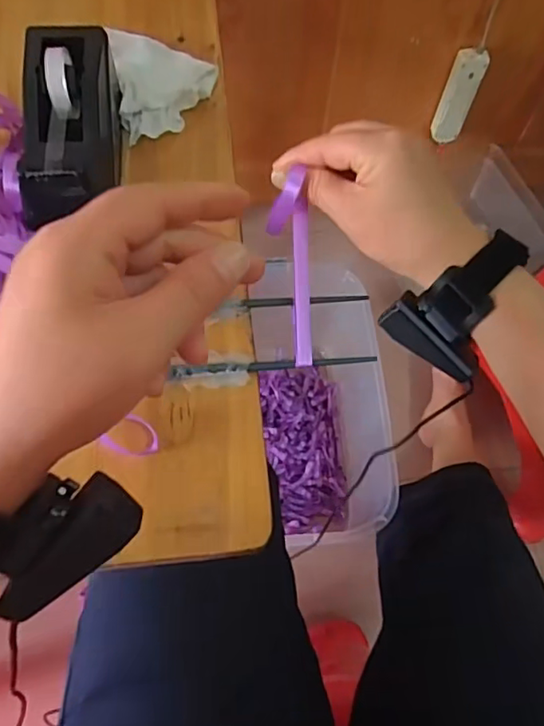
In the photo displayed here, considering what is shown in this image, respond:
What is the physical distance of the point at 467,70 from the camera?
1.070 meters

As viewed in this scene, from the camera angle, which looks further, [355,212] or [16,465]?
[355,212]

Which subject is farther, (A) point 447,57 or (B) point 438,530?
(A) point 447,57

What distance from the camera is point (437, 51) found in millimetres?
1071

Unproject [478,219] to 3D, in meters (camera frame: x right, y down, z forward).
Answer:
(0.472, -0.328, 1.317)

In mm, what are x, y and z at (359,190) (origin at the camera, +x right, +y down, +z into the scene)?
(53, -104, 346)

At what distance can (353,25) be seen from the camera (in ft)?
3.321

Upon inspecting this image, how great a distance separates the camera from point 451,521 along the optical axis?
0.753 meters

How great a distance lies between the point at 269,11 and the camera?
3.108 feet

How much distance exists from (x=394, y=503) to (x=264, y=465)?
52.2cm

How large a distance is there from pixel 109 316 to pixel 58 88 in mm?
261

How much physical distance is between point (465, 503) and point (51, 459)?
67.0cm

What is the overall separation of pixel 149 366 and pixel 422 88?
111.6 cm

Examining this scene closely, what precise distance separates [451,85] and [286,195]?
911mm

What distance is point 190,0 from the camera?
21.52 inches

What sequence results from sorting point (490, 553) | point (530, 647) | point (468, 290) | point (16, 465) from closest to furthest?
point (16, 465), point (468, 290), point (530, 647), point (490, 553)

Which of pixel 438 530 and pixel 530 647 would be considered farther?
pixel 438 530

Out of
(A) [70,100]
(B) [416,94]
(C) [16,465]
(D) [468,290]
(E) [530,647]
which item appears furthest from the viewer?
(B) [416,94]

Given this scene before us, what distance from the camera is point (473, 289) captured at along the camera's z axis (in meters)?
0.331

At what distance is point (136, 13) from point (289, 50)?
21.33 inches

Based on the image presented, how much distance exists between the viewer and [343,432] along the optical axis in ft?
3.653

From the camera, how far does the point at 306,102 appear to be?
1.086 m

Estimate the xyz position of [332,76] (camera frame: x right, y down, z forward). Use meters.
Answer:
(0.112, -0.532, 1.067)
